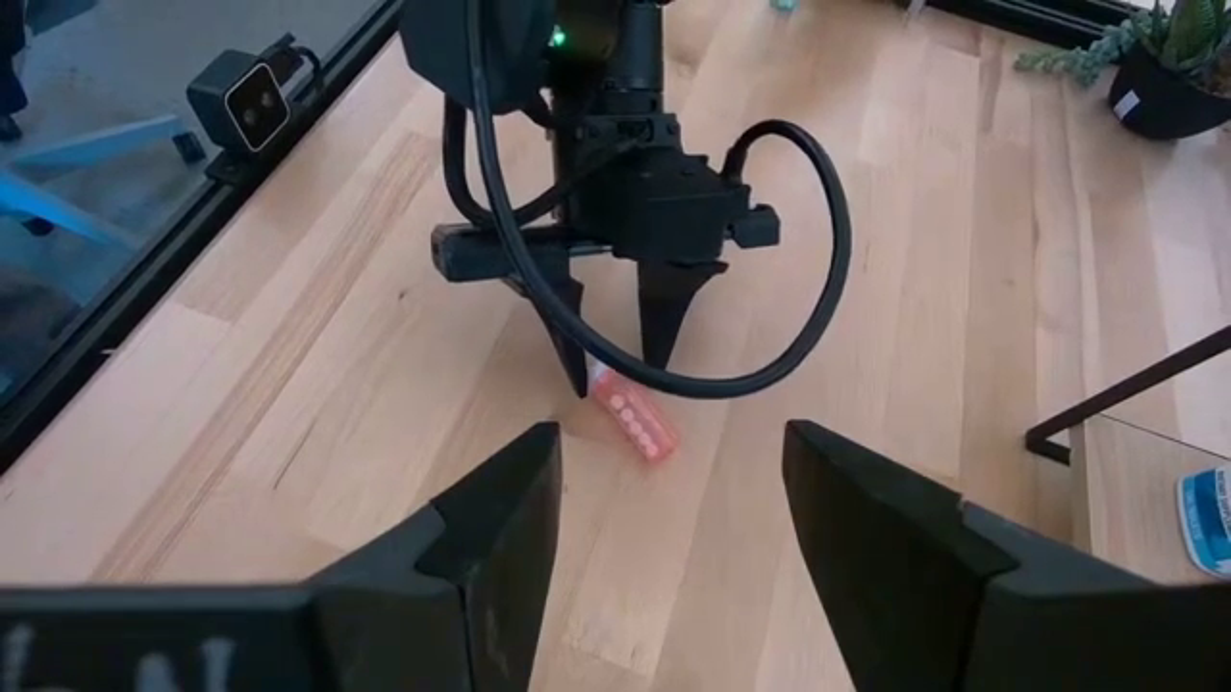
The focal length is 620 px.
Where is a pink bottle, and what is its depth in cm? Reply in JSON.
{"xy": [626, 400], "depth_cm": 35.9}
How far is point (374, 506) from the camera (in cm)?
31.5
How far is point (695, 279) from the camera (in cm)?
32.5
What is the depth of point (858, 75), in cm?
53.8
